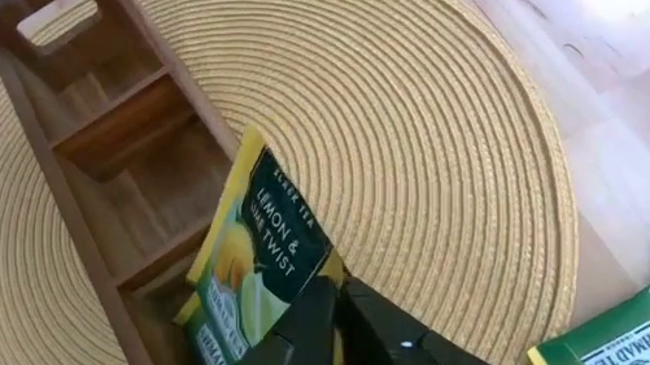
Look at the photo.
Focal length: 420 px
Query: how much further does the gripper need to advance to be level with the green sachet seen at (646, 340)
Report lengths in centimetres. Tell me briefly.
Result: 4.4cm along the approach axis.
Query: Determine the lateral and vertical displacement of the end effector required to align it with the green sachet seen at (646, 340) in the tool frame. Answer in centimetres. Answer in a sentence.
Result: You'd move 12.6cm to the right and 4.4cm down.
